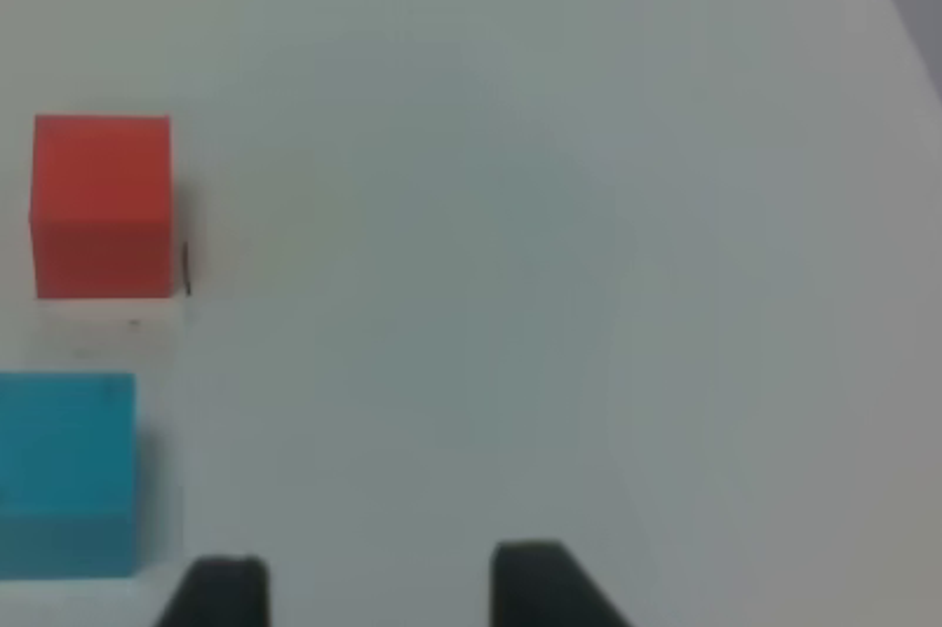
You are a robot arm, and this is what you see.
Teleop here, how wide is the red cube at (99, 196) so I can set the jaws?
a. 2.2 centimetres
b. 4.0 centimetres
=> b
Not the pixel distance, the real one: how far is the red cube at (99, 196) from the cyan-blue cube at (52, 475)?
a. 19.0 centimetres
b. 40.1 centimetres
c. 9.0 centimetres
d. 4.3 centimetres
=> c
